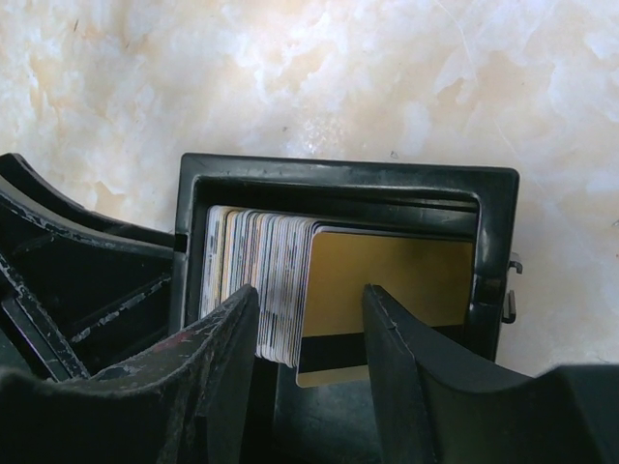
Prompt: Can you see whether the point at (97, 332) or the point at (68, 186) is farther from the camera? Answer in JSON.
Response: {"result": "point at (68, 186)"}

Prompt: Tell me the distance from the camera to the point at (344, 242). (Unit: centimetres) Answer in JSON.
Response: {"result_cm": 14.3}

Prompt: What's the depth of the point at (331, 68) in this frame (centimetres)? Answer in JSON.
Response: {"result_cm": 21.9}

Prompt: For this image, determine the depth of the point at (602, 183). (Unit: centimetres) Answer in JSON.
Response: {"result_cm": 16.8}

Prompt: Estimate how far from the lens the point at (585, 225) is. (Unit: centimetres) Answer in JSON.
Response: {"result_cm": 17.0}

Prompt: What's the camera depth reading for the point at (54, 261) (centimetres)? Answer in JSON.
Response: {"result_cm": 16.3}

